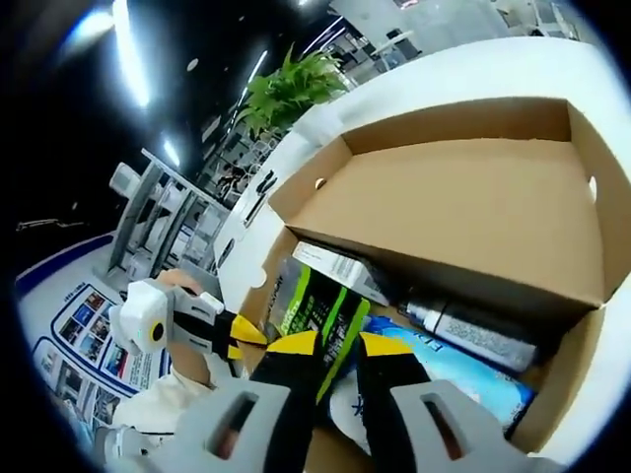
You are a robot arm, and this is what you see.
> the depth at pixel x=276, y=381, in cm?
That's 6.3 cm.
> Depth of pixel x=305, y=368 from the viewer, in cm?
Its depth is about 7.3 cm.
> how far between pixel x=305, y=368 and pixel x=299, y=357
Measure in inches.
That's roughly 0.3 in.
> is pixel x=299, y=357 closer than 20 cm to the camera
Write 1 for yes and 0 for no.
1
